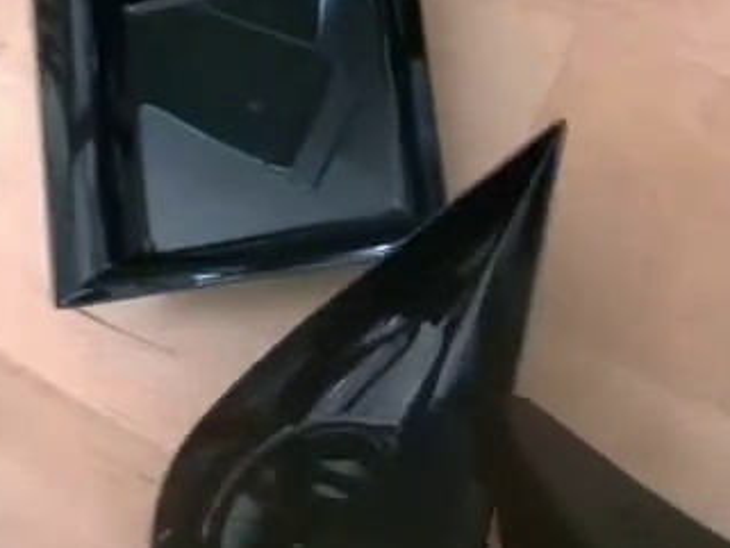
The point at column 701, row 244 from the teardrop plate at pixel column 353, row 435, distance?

Just about 6.4 centimeters.

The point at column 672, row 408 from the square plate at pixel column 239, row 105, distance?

Just about 8.8 centimeters.

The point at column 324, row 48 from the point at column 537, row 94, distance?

Just about 3.7 centimeters.

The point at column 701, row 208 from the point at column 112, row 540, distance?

Just about 11.7 centimeters.

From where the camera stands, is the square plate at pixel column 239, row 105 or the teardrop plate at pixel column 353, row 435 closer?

The nearer one is the teardrop plate.

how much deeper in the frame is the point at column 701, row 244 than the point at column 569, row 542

My estimate is 4.7 centimeters.

